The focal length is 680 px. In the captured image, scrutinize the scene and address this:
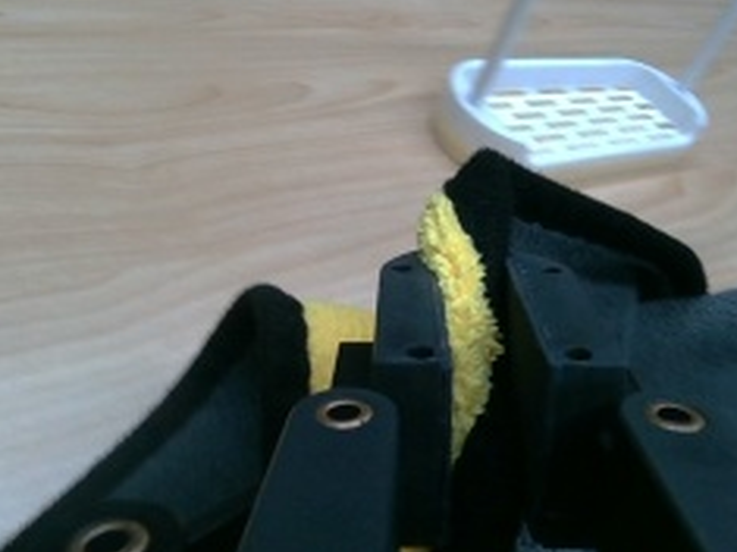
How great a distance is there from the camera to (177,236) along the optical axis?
0.776 feet

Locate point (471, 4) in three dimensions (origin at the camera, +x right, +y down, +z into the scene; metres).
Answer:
(0.068, -0.177, 0.437)

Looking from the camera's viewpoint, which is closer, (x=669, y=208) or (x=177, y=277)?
(x=177, y=277)

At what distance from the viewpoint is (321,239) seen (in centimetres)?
25.5

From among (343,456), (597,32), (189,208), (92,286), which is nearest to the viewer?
(343,456)

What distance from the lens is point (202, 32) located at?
325 millimetres

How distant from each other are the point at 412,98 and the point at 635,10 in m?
0.29

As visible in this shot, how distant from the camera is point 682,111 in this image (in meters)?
0.37

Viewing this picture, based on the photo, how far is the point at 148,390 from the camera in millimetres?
196

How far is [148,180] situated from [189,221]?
0.02 m

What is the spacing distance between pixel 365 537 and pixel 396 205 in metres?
0.23

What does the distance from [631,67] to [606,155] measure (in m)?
0.09

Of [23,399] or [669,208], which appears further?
[669,208]

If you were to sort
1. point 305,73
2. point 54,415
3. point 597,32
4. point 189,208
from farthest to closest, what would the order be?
point 597,32 > point 305,73 > point 189,208 > point 54,415

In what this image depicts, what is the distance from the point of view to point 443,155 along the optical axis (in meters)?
0.31

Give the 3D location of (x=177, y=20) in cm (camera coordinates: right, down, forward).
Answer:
(-9.1, -12.2, 32.7)

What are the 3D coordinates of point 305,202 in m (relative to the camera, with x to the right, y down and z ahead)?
(-0.024, -0.029, 0.266)

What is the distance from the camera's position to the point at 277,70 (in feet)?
1.05

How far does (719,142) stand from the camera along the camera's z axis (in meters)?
0.40

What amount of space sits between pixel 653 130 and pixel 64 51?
0.29m

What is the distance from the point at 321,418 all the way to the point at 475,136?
24.5 centimetres

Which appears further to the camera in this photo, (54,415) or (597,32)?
(597,32)

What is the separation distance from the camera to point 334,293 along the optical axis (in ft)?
0.78
